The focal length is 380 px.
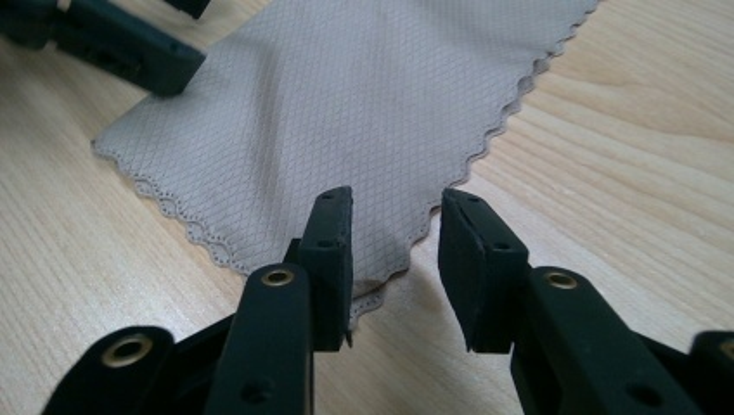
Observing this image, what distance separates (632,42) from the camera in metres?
0.169

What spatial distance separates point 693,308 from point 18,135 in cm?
24.9

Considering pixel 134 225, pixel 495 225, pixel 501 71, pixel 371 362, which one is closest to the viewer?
pixel 495 225

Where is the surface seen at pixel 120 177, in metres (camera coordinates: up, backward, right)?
(0.011, -0.140, -0.092)

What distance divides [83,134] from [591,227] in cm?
19.4

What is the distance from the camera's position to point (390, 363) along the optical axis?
0.356 feet

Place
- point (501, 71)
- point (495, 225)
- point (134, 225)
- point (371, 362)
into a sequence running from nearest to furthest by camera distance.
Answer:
point (495, 225) < point (371, 362) < point (134, 225) < point (501, 71)

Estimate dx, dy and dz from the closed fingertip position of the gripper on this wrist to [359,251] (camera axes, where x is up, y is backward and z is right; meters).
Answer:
(-0.008, -0.012, -0.011)

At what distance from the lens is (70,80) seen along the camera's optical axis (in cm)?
16.3

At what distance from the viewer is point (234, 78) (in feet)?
0.531

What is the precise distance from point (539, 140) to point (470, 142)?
0.088 ft

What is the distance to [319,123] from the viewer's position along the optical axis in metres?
0.149

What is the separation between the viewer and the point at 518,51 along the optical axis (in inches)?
6.53

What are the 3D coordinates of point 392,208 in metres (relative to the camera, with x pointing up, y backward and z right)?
(0.000, -0.132, 0.009)

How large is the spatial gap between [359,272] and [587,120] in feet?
0.359

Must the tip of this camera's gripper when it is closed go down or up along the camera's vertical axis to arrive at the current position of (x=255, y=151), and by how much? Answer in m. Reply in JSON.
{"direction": "up", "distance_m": 0.028}

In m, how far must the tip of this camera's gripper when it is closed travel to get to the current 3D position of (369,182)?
0.030

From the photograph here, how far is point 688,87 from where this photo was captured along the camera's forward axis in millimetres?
156

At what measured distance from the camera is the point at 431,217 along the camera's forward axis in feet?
0.430

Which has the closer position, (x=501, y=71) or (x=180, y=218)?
(x=180, y=218)

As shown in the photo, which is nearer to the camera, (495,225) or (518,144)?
(495,225)

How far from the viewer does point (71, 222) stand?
0.131m

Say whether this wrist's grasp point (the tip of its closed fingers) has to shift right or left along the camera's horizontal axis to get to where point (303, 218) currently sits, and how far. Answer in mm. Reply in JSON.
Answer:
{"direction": "left", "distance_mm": 30}

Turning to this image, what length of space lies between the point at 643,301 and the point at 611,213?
0.031 m

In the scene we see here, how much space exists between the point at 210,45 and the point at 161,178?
2.83 inches

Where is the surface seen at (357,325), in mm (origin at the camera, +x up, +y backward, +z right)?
(-36, -113, -3)

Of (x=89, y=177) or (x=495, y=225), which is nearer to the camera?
(x=495, y=225)
